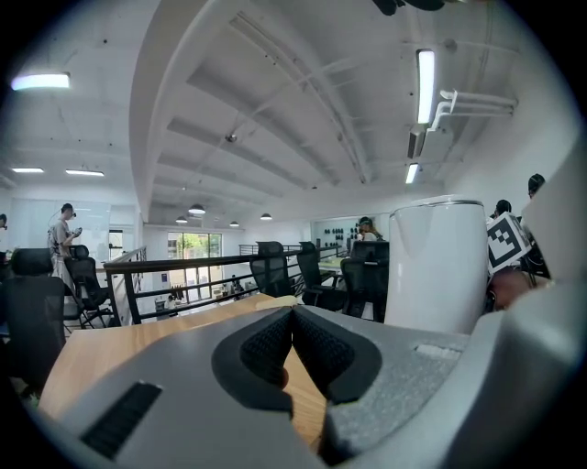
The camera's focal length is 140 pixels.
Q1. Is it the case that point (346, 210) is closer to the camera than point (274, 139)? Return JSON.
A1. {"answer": false}

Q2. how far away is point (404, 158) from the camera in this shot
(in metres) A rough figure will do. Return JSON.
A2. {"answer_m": 3.1}

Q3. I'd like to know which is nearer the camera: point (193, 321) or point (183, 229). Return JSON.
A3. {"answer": "point (193, 321)"}

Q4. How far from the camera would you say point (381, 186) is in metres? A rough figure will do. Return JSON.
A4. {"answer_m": 4.6}

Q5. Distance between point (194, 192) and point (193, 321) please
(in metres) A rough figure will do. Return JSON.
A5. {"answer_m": 6.2}

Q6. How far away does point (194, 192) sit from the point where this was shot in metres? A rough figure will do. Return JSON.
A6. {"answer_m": 5.0}

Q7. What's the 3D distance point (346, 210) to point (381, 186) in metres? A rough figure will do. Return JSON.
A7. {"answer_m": 1.6}

